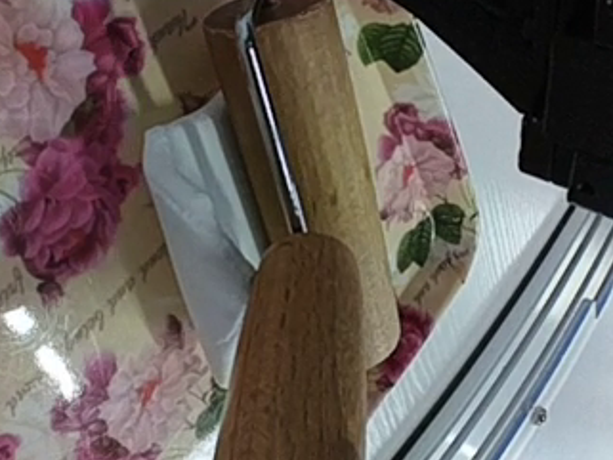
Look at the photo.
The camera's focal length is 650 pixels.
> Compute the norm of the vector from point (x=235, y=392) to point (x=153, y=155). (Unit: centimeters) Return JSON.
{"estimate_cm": 5.9}
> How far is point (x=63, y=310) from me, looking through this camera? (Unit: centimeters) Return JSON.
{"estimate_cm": 13.5}
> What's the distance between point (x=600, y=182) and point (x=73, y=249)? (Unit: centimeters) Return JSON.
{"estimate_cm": 11.3}
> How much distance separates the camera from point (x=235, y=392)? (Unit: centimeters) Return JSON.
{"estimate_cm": 10.2}
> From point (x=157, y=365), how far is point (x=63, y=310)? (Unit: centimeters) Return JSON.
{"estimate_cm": 3.2}
